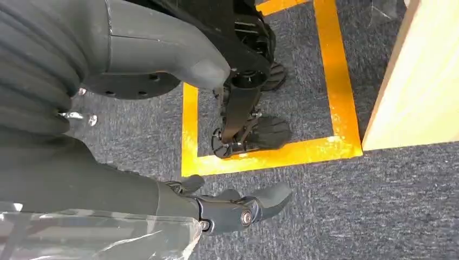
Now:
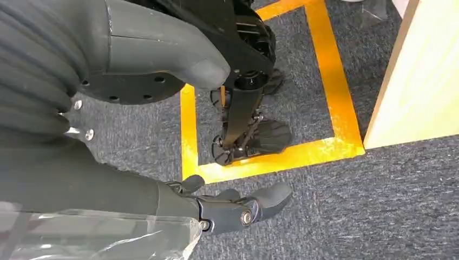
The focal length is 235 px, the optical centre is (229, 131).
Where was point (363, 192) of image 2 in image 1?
[357, 193]
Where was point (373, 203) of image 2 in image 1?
[366, 204]
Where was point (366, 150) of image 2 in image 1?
[364, 152]
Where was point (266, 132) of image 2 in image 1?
[265, 128]
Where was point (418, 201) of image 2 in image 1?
[411, 205]
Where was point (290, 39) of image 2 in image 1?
[296, 34]
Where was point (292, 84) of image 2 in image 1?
[295, 81]
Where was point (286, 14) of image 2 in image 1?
[294, 8]
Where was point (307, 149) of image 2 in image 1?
[305, 147]
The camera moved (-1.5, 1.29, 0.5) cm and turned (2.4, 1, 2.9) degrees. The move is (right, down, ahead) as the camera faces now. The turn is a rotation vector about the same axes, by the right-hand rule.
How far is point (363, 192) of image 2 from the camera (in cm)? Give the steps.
In image 1: (357, 193)
Lens distortion: small
With the camera's turn undone = (357, 193) rotated by (-2.4, -1, -2.9) degrees = (356, 197)
Shift in x = 356 - 363 = -7 px, too small to triangulate
Depth ~ 65.0 cm
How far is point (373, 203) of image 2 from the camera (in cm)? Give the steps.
In image 1: (366, 204)
Lens distortion: small
With the camera's turn undone = (366, 204) rotated by (-2.4, -1, -2.9) degrees = (366, 207)
Shift in x = 366 - 373 = -7 px, too small to triangulate
Depth ~ 63.4 cm
